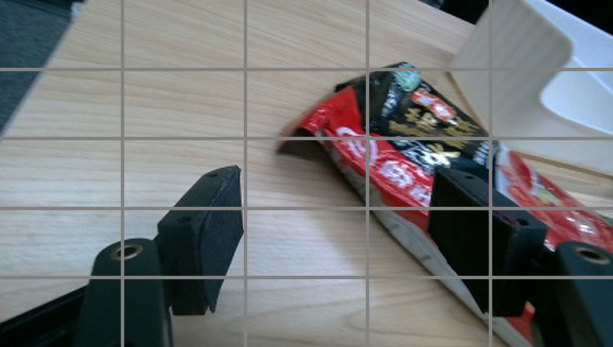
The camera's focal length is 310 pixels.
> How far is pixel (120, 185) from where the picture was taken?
13.0 centimetres
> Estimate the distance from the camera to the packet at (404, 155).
17.9 centimetres
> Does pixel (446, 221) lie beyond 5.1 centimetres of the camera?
yes
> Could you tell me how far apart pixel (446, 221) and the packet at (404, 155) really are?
9.0 centimetres
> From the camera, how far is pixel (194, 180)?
14.5 centimetres
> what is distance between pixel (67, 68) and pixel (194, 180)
8.7 centimetres
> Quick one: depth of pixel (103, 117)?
14.6 centimetres
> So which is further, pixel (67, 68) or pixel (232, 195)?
pixel (67, 68)
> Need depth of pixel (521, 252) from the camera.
6.8 centimetres
